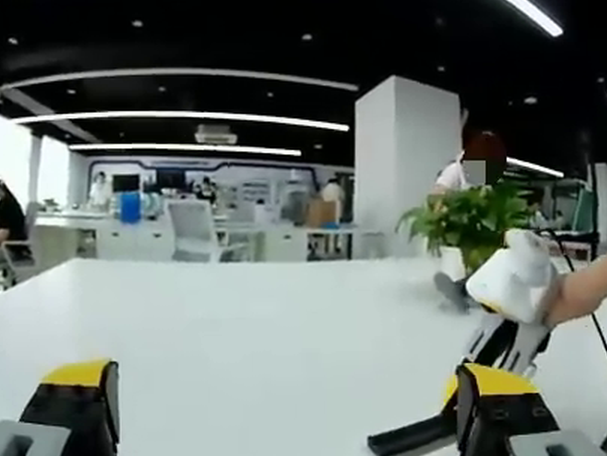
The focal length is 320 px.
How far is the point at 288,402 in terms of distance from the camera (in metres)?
0.33

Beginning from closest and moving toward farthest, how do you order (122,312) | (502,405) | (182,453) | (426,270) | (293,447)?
(502,405) < (182,453) < (293,447) < (122,312) < (426,270)

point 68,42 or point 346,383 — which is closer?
point 346,383

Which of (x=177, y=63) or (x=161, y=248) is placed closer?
(x=161, y=248)

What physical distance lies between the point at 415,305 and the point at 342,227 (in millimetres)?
2454

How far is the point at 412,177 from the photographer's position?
3211mm

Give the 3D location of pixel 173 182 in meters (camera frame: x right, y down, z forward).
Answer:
(-2.317, -0.795, 5.259)

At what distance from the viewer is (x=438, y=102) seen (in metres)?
3.23

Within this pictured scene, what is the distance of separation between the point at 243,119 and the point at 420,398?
16.701 feet

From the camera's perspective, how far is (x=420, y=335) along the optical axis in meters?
0.53

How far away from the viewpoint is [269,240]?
9.415 feet

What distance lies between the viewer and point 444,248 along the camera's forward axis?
2.653 feet

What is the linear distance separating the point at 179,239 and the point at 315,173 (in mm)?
3933

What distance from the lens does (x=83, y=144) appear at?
490.4 cm

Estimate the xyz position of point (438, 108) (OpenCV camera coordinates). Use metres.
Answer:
(1.568, -1.349, 3.232)

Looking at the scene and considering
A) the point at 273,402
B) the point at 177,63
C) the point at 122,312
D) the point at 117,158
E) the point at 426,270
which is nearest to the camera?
the point at 273,402

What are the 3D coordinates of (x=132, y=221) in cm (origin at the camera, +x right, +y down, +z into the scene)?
(-189.2, -5.5, 315.6)

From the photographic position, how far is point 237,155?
541.3 cm

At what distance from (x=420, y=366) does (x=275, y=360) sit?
0.701 ft

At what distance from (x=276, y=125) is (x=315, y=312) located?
504.7 cm

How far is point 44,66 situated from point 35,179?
2.74 metres

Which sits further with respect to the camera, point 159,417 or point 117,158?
point 117,158

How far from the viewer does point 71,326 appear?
1.447ft
